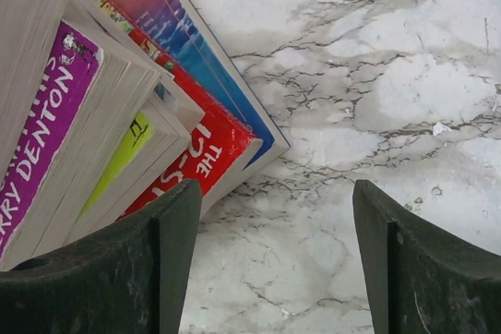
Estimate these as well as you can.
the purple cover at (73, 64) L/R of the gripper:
left
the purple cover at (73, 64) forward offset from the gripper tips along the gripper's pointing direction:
3.5cm
